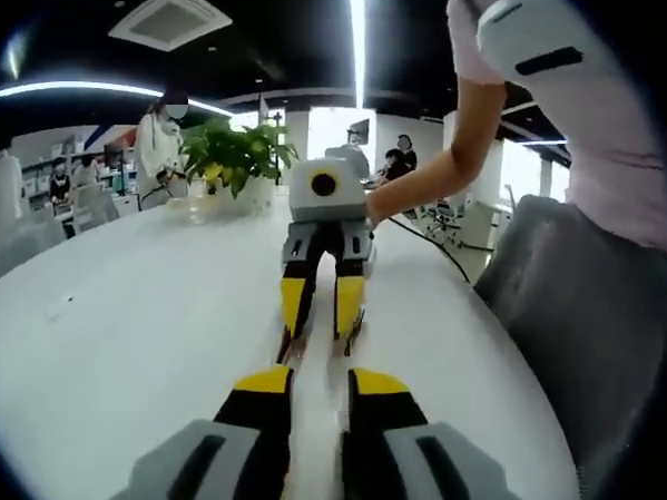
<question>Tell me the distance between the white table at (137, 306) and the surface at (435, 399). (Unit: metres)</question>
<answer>About 0.33 metres</answer>
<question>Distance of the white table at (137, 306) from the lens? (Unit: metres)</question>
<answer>About 0.21 metres</answer>
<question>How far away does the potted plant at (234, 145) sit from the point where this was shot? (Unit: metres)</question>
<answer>About 0.57 metres</answer>
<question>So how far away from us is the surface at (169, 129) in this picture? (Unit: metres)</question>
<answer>About 1.05 metres</answer>
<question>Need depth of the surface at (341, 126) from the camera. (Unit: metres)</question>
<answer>About 4.60 metres</answer>
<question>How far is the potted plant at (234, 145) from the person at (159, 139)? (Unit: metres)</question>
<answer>About 0.95 metres</answer>
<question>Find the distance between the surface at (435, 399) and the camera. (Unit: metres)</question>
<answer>About 0.14 metres</answer>
